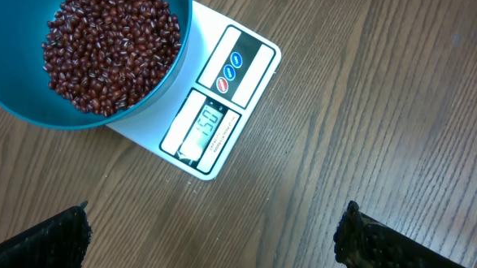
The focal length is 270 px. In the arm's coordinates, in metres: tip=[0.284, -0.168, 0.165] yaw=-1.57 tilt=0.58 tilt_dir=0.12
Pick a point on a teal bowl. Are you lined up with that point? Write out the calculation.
Teal bowl: pixel (10, 9)
Going straight down, the gripper lands at: (230, 183)
Gap right in the picture ≈ -0.178 m
Gap up in the picture ≈ 0.143 m
Picture right, in the arm's axes = (cos(yaw), sin(yaw)) = (cos(-1.57), sin(-1.57)) = (0.001, -1.000)
Picture up, in the arm's axes = (-sin(yaw), cos(yaw)) = (1.000, 0.001)
Move = gap right * picture right + gap up * picture up = -0.178 * (0.001, -1.000) + 0.143 * (1.000, 0.001) = (0.143, 0.178) m
New position = tip + move = (0.284, -0.168) + (0.143, 0.178) = (0.427, 0.010) m
Length of the move = sqrt(0.143^2 + 0.178^2) = 0.228 m
Lined up (within 0.02 m)? 0.228 >= 0.02, so no
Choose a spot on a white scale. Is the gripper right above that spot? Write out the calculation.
White scale: pixel (187, 127)
Going straight down, the gripper lands at: (230, 183)
Gap right in the picture ≈ -0.041 m
Gap up in the picture ≈ 0.053 m
Picture right, in the arm's axes = (cos(yaw), sin(yaw)) = (cos(-1.57), sin(-1.57)) = (0.001, -1.000)
Picture up, in the arm's axes = (-sin(yaw), cos(yaw)) = (1.000, 0.001)
Move = gap right * picture right + gap up * picture up = -0.041 * (0.001, -1.000) + 0.053 * (1.000, 0.001) = (0.053, 0.041) m
New position = tip + move = (0.284, -0.168) + (0.053, 0.041) = (0.337, -0.127) m
Length of the move = sqrt(0.053^2 + 0.041^2) = 0.067 m
Lined up (within 0.02 m)? 0.067 >= 0.02, so no
